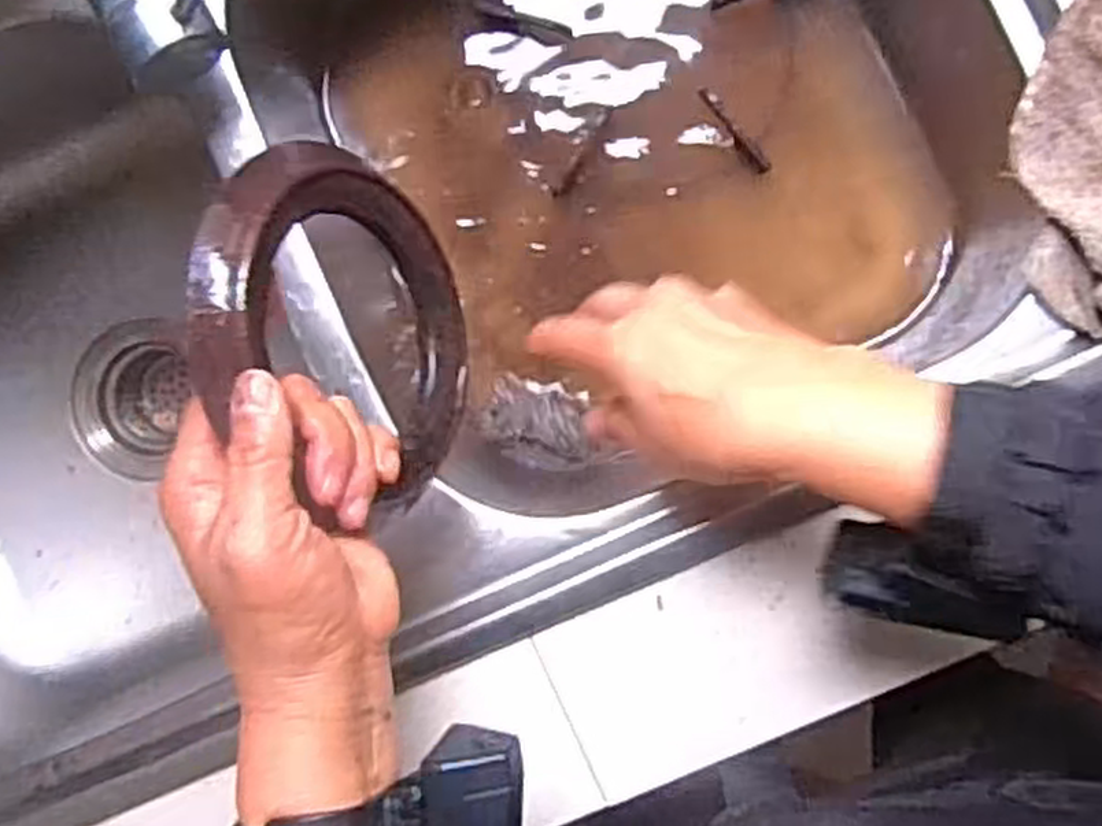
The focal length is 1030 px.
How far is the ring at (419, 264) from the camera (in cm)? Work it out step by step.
Opposite edges: (385, 178), (385, 506)
Actual span: about 12.9 cm
Span in pixels = 506 - 178 = 328 px
Distance from the camera = focal length * actual span / span in pixels = 1030 * 12.9 / 328 = 40.5 cm
